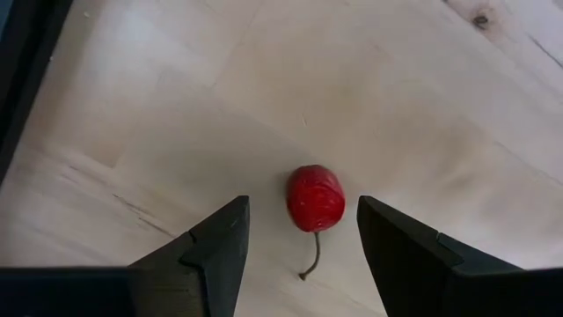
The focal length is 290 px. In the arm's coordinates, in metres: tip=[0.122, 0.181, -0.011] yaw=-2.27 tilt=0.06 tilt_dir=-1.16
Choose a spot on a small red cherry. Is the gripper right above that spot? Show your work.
Small red cherry: pixel (316, 198)
Going straight down, the gripper lands at: (309, 210)
Offset right in the image ~ 0.001 m
Offset up in the image ~ 0.009 m
Image right, in the arm's axes = (cos(yaw), sin(yaw)) = (cos(-2.27), sin(-2.27)) = (-0.644, -0.765)
Image up, in the arm's axes = (-sin(yaw), cos(yaw)) = (0.765, -0.644)
Move = offset right * image right + offset up * image up = 0.001 * (-0.644, -0.765) + 0.009 * (0.765, -0.644) = (0.006, -0.007) m
Goal = tip + move = (0.122, 0.181) + (0.006, -0.007) = (0.128, 0.174) m
Distance to move = sqrt(0.006**2 + (-0.007)**2) = 0.009 m
Lined up (within 0.02 m)? 0.009 < 0.02, so yes
